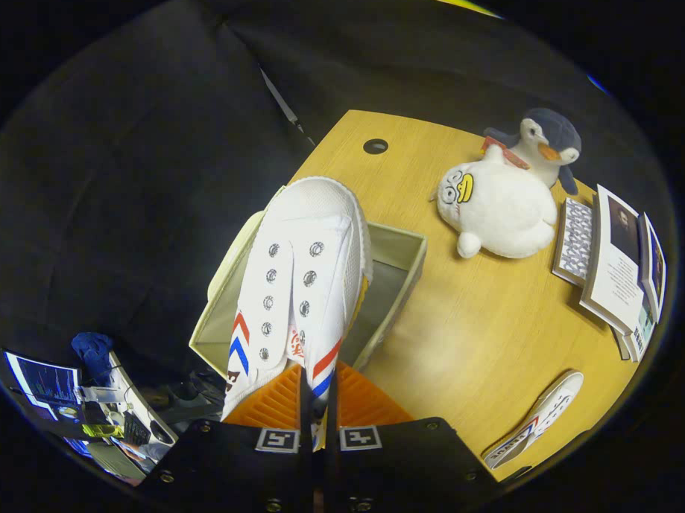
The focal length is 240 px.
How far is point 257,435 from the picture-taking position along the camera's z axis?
57 mm

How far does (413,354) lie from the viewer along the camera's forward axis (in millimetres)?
343

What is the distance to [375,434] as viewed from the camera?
61 mm

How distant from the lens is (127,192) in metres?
0.480

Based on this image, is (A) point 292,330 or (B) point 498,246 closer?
(A) point 292,330

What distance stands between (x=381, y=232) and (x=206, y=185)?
0.732m

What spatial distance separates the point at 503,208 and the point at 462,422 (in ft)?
1.244

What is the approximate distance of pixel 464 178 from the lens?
32.3 centimetres

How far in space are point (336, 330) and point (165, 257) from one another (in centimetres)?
85.5

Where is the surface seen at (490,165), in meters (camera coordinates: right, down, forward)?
(0.230, -0.161, 0.302)

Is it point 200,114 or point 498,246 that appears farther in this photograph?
point 200,114

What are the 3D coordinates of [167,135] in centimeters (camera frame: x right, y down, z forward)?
(-50.3, -42.9, 49.7)

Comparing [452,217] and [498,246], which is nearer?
[498,246]

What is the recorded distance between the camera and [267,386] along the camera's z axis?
10.0 cm

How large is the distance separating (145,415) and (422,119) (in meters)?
1.283

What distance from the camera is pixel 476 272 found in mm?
361

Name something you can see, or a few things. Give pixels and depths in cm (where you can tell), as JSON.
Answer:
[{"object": "white plush duck", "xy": [498, 210], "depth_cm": 28.4}, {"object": "open storage box", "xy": [405, 266]}, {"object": "wooden table", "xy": [475, 333], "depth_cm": 32.6}, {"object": "plush penguin", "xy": [546, 143]}, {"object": "white sneaker", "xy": [300, 288]}]

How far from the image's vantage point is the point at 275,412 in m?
0.079
